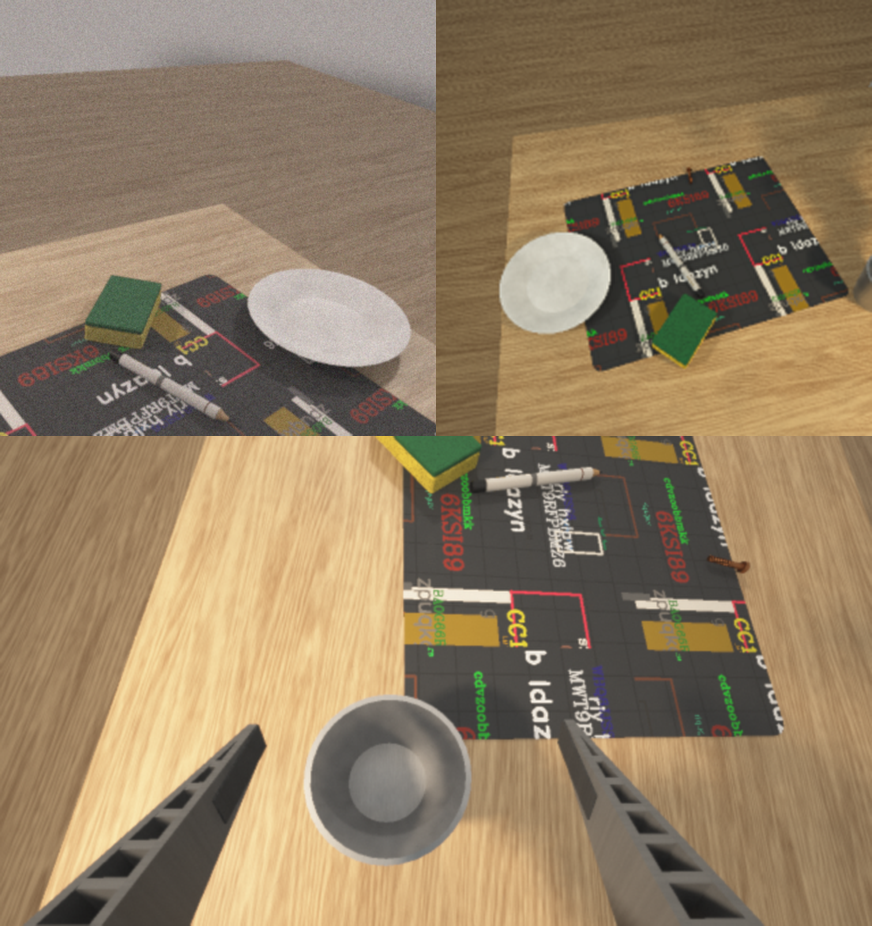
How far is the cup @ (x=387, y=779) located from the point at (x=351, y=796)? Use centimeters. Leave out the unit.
3

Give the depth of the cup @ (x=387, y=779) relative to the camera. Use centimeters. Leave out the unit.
26

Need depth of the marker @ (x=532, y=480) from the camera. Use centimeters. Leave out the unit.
36

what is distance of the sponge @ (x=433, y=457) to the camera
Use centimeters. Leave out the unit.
33

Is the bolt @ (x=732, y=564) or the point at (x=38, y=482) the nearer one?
bolt @ (x=732, y=564)

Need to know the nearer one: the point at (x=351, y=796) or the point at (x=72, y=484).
point at (x=351, y=796)

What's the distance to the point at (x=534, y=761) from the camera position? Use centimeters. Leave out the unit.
29

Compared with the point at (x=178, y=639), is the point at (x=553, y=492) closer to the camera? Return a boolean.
False

